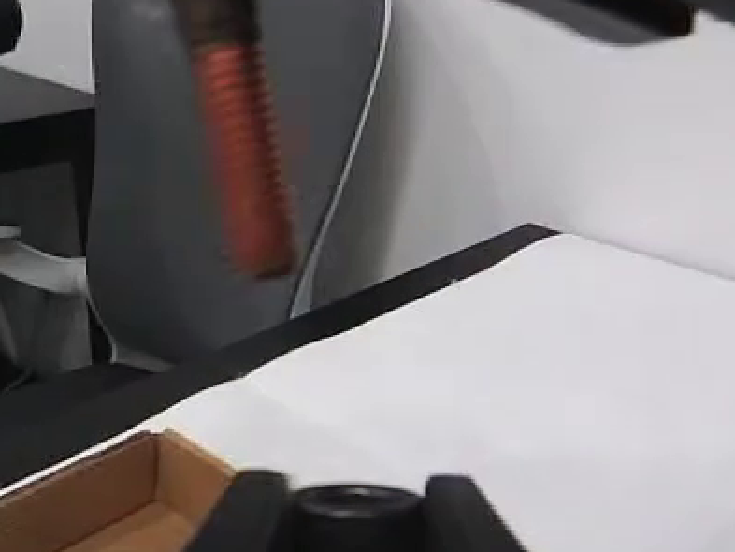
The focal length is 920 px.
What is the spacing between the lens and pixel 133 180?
1.109 meters

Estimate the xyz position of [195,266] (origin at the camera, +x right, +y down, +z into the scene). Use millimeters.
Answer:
(-195, -11, 1040)

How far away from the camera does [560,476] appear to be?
50.9 cm

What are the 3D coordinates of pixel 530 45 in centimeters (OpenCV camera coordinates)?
(14.6, -20.7, 84.1)

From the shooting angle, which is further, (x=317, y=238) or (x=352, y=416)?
(x=317, y=238)

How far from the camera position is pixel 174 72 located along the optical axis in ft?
3.424

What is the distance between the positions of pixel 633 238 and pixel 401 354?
297 mm

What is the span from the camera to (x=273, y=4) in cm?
95.1

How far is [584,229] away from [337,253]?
33.2cm

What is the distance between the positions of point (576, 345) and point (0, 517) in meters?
0.399

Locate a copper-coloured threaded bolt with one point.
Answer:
[244,148]

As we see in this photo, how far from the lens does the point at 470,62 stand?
891 mm

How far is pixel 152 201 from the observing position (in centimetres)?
108.7

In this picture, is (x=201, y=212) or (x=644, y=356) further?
(x=201, y=212)

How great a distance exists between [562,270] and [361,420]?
295 millimetres

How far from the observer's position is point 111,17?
1122mm

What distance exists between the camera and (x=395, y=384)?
0.602 metres

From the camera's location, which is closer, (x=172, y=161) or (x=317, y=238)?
(x=317, y=238)
